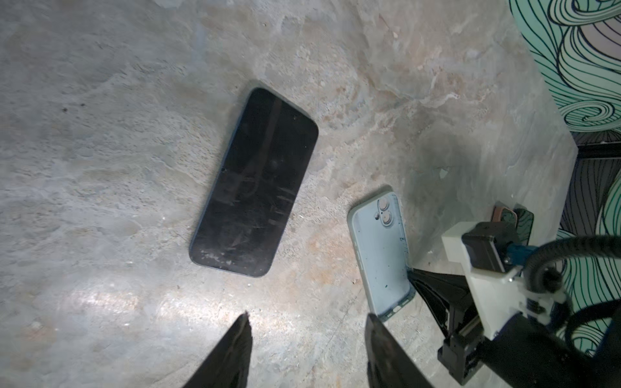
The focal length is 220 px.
### Length of the phone @ [242, 224]? Give it in meters.
0.147m

### How much is the width of the phone @ [242, 224]? Give it in meters.
0.070m

### Report the depth value at the phone @ [242, 224]. Give it in meters.
0.189m

